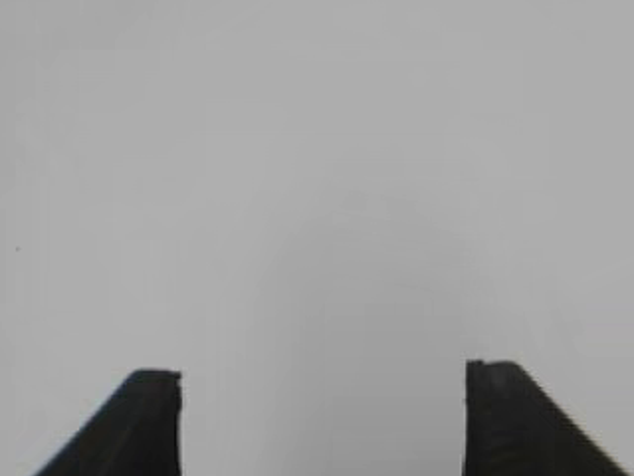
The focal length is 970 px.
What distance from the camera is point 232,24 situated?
501 millimetres

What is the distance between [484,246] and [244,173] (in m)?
0.113

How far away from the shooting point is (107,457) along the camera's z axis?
94mm

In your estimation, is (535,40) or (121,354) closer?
(121,354)

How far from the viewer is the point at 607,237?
0.434 m

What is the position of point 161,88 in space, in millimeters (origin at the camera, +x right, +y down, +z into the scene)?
(-75, -72, 472)

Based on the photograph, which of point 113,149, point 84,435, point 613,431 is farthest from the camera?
point 113,149

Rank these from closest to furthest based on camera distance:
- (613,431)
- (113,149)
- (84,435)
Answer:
(84,435)
(613,431)
(113,149)

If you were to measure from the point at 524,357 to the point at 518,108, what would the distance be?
14.0 centimetres

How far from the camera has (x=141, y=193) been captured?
434 mm

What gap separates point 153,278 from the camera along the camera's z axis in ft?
1.339

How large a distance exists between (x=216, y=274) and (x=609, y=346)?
0.166 m

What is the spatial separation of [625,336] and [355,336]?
0.370ft

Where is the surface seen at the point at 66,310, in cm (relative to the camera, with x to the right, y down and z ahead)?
(-10.2, 2.9, 39.7)

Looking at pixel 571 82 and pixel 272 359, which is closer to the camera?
pixel 272 359

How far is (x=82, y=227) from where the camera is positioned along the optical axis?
42.2 cm

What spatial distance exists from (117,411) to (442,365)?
29.8 cm

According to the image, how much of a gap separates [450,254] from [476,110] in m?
0.089

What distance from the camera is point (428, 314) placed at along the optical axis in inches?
15.95

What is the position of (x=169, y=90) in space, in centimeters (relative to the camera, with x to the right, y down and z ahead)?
(-7.1, -7.1, 47.1)

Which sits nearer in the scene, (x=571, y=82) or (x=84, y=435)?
(x=84, y=435)

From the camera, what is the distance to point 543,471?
0.091 m

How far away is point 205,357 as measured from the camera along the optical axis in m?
0.388
